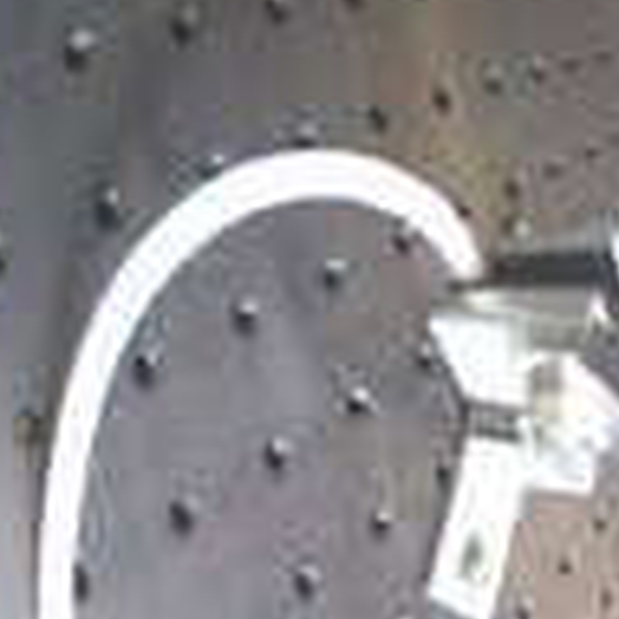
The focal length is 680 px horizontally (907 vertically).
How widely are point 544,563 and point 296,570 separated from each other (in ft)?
0.328

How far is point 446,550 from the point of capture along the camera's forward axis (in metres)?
0.178

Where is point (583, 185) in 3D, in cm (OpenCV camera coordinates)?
(9.7, -3.3, 22.9)

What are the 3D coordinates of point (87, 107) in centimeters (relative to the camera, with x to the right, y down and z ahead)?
(-4.4, -3.0, 12.9)

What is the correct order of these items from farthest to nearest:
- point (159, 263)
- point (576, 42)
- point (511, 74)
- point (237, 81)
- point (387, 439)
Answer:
point (576, 42) → point (511, 74) → point (387, 439) → point (237, 81) → point (159, 263)

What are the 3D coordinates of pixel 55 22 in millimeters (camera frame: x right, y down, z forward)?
(-50, -42, 125)

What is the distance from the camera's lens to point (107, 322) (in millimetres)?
120

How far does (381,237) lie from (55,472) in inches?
3.62

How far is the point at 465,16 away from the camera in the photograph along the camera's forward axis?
195mm

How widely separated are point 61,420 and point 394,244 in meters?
0.090

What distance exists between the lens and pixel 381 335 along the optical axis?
6.74 inches

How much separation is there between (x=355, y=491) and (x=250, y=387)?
0.116ft

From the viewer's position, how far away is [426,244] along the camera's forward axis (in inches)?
7.13

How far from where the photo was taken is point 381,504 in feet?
0.556

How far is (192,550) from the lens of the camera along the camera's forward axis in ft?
0.456

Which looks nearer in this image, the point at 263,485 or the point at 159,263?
the point at 159,263

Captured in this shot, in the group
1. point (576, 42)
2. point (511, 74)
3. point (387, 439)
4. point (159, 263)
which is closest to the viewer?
point (159, 263)

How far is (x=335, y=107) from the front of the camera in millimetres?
165

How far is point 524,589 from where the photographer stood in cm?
20.5

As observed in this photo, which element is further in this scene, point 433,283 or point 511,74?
point 511,74

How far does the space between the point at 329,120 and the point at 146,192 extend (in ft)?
0.163

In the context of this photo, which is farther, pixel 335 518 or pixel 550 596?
pixel 550 596
